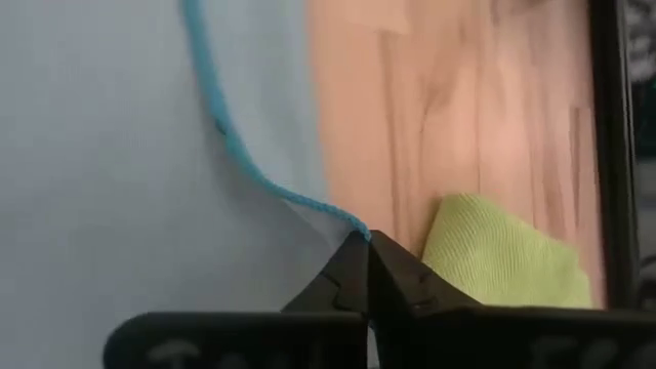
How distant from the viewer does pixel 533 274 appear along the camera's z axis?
181mm

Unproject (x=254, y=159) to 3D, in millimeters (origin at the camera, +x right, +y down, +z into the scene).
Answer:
(-29, -11, 128)

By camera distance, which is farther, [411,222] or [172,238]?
[411,222]

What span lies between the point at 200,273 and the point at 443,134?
0.143 meters

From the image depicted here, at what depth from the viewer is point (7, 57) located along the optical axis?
0.301ft

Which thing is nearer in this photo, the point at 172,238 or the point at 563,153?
the point at 172,238

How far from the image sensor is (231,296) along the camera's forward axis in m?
0.122

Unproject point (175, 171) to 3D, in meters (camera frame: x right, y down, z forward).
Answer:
(-0.053, -0.005, 0.113)

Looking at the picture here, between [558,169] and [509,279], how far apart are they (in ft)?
0.434

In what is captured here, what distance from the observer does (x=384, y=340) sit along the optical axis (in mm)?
79

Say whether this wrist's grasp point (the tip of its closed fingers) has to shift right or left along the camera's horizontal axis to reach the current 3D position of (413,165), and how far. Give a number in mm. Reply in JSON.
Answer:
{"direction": "right", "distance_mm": 33}

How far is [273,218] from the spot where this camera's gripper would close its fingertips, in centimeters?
4.0

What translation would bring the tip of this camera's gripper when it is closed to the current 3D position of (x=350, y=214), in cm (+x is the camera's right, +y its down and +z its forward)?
(-0.2, -0.6, 3.7)

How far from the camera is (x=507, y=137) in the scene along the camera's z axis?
0.220 metres

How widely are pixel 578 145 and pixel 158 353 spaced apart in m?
0.335

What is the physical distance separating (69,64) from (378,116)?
120mm

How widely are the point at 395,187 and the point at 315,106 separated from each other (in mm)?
57

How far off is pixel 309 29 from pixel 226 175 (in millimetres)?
73

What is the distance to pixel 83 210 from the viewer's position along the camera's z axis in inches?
3.91

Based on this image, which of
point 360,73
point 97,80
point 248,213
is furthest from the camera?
point 360,73

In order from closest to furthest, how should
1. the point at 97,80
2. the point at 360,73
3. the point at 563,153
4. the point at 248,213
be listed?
1. the point at 97,80
2. the point at 248,213
3. the point at 360,73
4. the point at 563,153

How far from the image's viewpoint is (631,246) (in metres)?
0.286

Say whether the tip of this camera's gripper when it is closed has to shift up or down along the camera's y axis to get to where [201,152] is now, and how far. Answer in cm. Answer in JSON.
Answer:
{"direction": "up", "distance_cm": 3.1}

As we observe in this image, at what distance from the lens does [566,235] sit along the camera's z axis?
0.855 feet

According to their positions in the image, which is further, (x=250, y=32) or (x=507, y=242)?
(x=507, y=242)

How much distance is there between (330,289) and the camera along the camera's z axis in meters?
0.066

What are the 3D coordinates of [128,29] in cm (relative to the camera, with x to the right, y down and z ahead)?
(-6.5, -5.1, 10.7)
